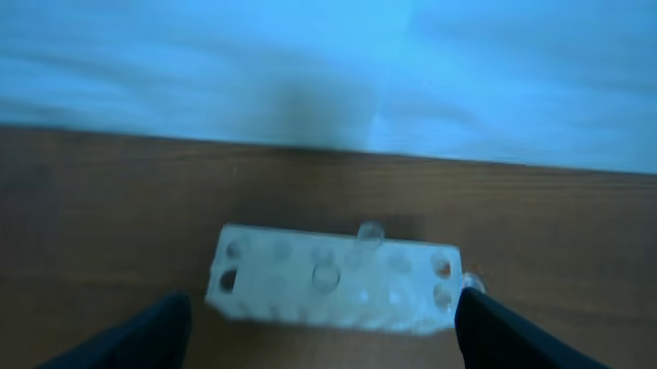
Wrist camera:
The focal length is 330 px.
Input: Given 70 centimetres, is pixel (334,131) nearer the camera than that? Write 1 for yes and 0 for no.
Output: 1
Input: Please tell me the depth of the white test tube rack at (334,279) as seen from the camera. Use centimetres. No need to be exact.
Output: About 23 centimetres
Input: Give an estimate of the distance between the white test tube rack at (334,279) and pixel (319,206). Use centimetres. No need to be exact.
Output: About 13 centimetres
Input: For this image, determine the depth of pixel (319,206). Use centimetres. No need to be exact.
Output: About 36 centimetres
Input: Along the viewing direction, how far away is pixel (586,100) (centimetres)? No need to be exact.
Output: About 31 centimetres
